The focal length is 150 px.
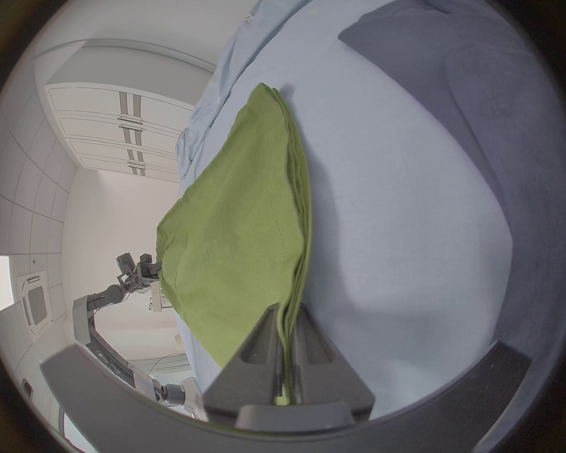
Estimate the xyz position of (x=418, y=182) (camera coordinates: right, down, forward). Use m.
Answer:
(0.055, -0.018, 0.047)

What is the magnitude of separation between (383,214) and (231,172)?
0.412 feet

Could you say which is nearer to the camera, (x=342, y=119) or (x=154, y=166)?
(x=342, y=119)

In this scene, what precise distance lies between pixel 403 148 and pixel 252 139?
0.379 feet

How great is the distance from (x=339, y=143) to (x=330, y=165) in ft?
0.04

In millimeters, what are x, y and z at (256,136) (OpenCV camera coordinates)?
(-22, -79, 120)

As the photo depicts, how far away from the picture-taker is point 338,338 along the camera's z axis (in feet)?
0.21

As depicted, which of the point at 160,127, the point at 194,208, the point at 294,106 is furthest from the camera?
the point at 160,127

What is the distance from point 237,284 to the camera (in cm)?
12.3

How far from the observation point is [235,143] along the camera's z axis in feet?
0.50

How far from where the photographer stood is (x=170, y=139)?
3.675ft

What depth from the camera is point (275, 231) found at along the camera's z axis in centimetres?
9.3

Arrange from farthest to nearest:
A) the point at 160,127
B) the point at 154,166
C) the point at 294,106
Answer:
the point at 154,166 > the point at 160,127 > the point at 294,106

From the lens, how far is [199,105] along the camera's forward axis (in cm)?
40.2

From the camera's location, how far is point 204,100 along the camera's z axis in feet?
1.23

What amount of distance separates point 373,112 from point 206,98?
55.0cm

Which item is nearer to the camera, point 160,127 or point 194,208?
point 194,208

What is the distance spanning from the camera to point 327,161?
8.3 cm

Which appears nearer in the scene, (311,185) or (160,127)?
(311,185)

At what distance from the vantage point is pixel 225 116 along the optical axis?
28.5cm

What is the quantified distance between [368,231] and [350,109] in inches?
2.85

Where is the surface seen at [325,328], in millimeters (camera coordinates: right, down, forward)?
(24, 55, 72)
